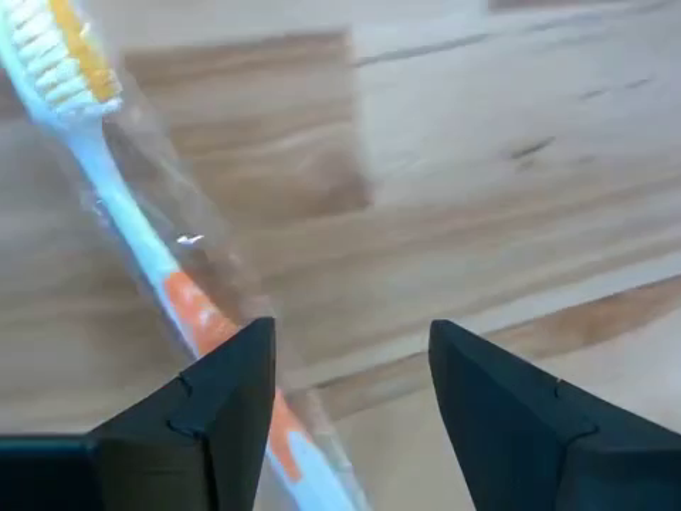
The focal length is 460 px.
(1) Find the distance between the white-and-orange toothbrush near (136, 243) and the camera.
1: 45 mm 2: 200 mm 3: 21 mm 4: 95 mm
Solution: 4
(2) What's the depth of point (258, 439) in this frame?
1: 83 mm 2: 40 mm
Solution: 1
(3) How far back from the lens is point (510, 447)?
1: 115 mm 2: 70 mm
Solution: 2
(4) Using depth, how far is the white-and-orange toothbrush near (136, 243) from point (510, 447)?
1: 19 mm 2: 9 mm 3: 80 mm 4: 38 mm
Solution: 3
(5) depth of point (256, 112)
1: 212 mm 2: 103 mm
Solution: 2
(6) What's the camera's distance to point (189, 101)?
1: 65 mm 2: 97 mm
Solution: 2
